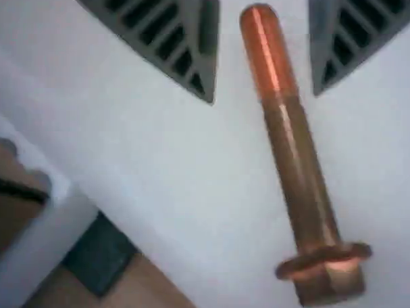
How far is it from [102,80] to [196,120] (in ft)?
0.153

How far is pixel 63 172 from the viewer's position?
147 mm

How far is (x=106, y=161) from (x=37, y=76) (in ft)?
0.157

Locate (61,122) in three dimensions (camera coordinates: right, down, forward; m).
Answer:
(-0.065, -0.015, 0.140)

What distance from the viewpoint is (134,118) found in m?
0.144

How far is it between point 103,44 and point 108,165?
0.056 metres

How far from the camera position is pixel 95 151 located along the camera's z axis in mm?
146

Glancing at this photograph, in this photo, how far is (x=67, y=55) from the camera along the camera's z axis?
132mm

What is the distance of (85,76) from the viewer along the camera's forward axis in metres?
0.135

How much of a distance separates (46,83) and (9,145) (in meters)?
0.035

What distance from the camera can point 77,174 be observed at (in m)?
0.148

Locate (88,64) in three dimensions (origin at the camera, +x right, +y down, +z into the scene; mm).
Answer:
(-51, -39, 134)

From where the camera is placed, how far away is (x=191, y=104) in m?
0.146

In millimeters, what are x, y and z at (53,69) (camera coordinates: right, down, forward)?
(-66, -37, 132)

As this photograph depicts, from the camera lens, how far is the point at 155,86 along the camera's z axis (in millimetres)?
141

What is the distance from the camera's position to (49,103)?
0.136m

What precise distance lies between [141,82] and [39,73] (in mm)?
43
